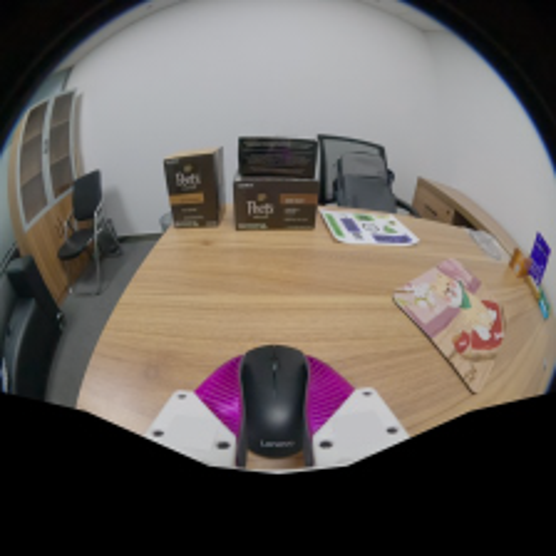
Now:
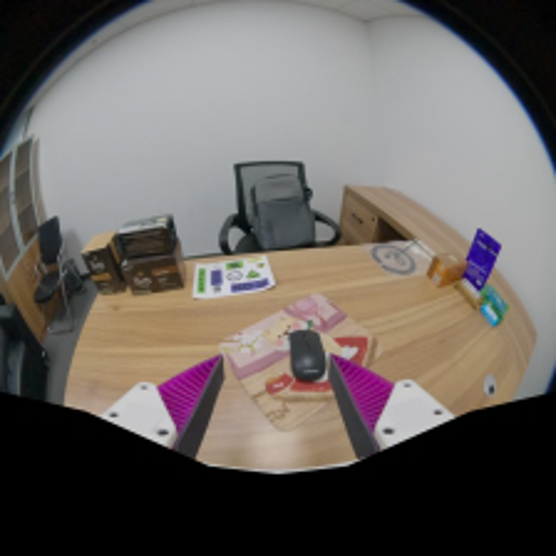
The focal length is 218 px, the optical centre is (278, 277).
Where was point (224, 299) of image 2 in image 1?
[372, 247]
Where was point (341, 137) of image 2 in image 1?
[411, 131]
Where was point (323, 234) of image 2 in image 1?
hidden
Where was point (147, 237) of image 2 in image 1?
[288, 149]
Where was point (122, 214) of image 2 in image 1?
hidden
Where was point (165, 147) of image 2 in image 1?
[234, 111]
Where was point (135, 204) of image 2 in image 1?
hidden
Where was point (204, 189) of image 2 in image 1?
hidden
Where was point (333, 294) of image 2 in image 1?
[463, 262]
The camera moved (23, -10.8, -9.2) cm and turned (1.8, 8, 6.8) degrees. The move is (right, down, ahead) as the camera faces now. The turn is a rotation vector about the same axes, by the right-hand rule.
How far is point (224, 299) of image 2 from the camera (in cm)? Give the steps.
In image 1: (372, 247)
Lens distortion: too large to triangulate
Depth by eye ≈ 47.7 cm
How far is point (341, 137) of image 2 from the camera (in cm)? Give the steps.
In image 1: (411, 131)
Lens distortion: too large to triangulate
Depth by eye ≈ 138.9 cm
